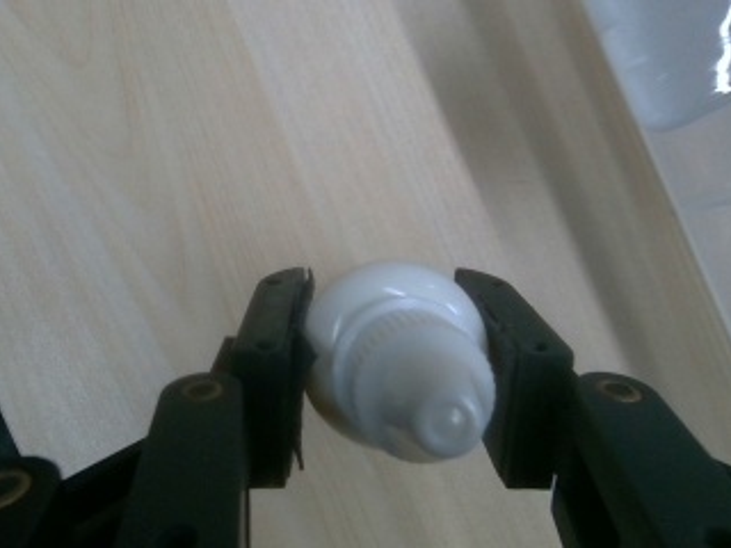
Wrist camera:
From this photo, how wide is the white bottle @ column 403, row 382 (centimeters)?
2.8cm

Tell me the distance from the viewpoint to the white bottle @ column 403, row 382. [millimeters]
67mm

